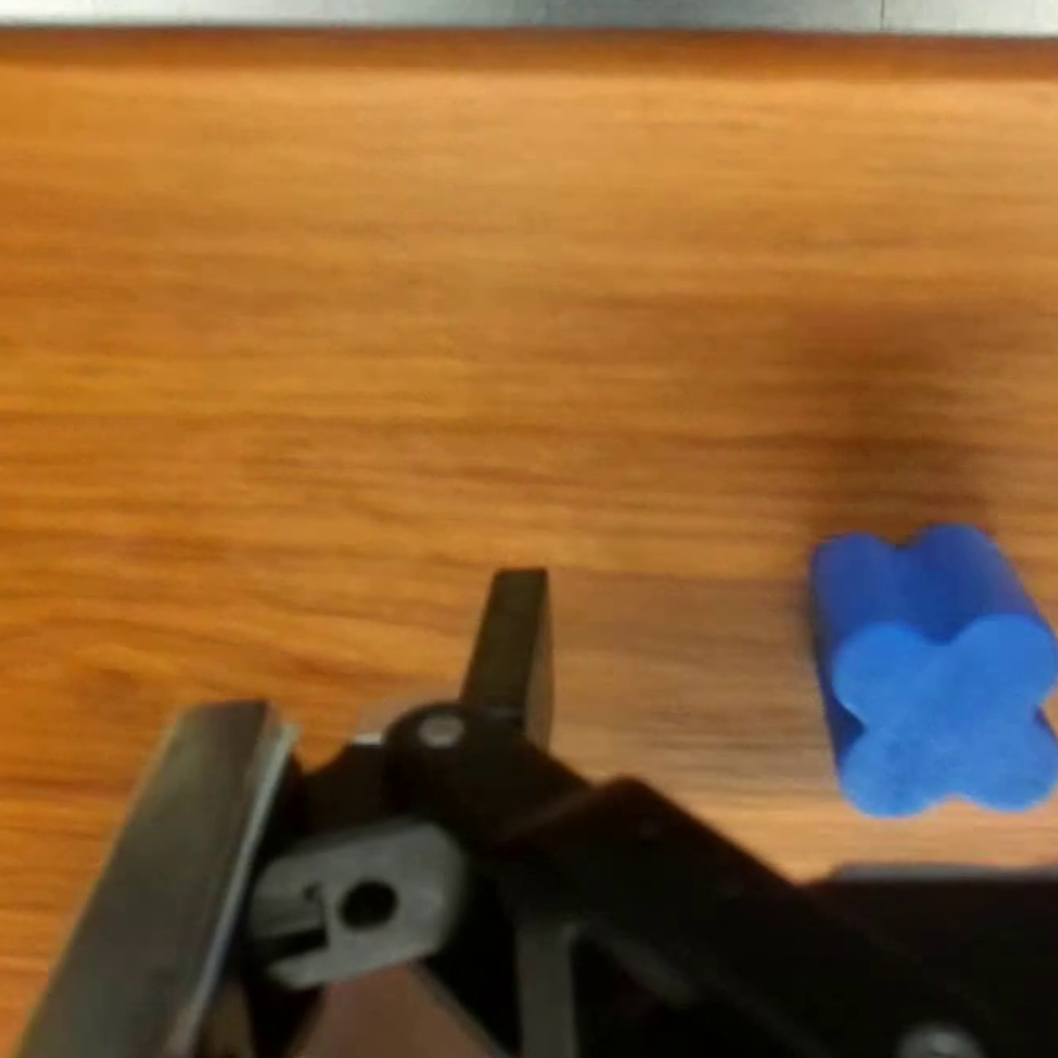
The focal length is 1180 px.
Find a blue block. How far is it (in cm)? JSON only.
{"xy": [939, 654], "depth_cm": 18.7}
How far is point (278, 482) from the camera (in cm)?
23.2
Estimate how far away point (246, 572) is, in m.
0.24
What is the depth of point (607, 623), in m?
0.24
